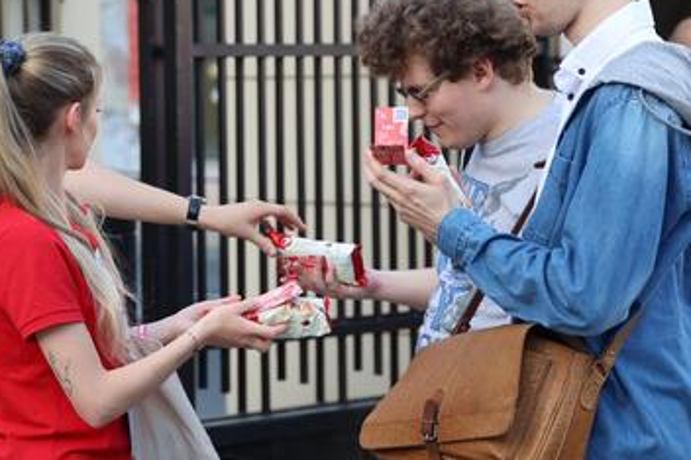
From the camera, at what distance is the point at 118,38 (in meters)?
23.2

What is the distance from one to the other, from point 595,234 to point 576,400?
259 millimetres

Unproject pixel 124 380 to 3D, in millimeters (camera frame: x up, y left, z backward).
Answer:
(-263, 386, -3489)

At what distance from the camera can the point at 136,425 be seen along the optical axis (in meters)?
3.72

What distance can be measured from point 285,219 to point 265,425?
1.79m

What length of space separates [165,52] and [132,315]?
75 centimetres

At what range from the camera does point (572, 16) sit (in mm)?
3200

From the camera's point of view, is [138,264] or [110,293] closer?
[110,293]

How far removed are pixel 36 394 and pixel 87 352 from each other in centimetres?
15

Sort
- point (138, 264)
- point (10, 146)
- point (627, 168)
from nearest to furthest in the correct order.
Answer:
point (627, 168) < point (10, 146) < point (138, 264)

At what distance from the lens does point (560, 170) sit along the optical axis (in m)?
3.12

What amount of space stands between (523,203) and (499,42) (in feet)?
0.99

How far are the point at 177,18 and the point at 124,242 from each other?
2.19 ft

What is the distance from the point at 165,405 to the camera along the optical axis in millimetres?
3740

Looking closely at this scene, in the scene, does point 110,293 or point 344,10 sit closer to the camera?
point 110,293

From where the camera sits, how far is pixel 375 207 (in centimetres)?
618

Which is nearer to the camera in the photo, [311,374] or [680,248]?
[680,248]

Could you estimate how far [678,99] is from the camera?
9.97 feet

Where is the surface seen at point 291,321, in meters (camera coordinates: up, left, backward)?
(-0.16, 0.10, -3.54)

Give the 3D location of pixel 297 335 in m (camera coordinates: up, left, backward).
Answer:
(-0.19, 0.08, -3.52)

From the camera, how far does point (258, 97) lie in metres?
5.91

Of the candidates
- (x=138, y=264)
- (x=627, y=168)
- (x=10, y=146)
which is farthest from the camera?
(x=138, y=264)

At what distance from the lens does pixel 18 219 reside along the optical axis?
3505mm
